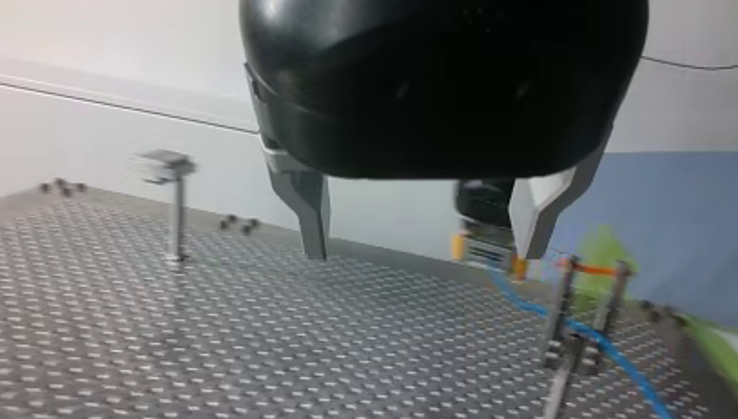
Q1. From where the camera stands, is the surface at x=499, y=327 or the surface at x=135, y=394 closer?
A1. the surface at x=135, y=394

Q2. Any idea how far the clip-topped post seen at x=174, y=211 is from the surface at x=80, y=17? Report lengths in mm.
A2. 959 mm

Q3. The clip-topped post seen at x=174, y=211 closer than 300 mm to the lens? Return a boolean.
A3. false

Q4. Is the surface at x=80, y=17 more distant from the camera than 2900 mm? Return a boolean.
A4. false

